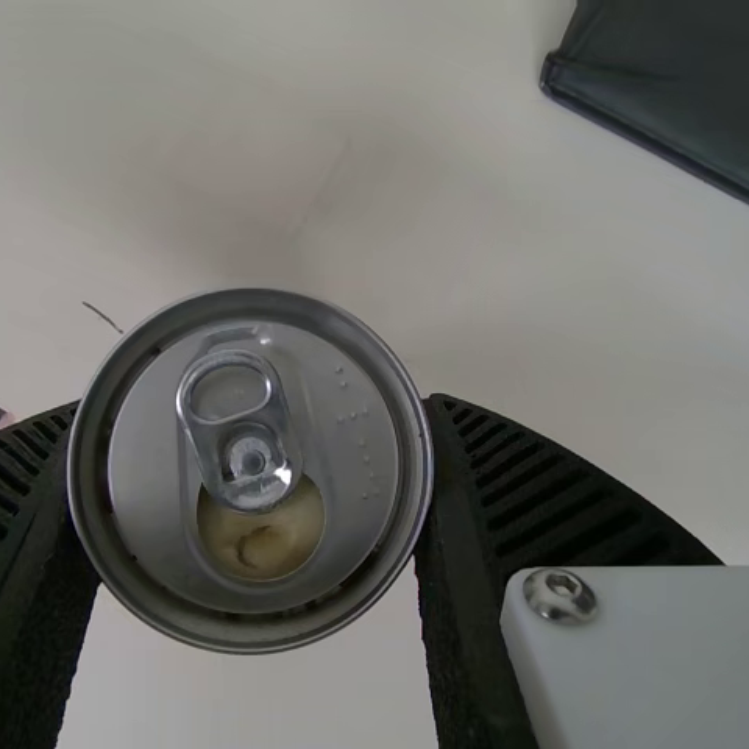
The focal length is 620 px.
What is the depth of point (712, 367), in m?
0.265
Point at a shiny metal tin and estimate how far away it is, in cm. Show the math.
Pixel: (330, 412)
Endpoints: (69, 471), (431, 471)
Apparent span = 431 - 69 = 362 px
Actual span ~ 5.4 cm
Depth = focal length * actual span / apparent span = 620 * 5.4 / 362 = 9.2 cm
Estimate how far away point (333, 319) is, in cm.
9.7
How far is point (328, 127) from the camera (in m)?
0.275
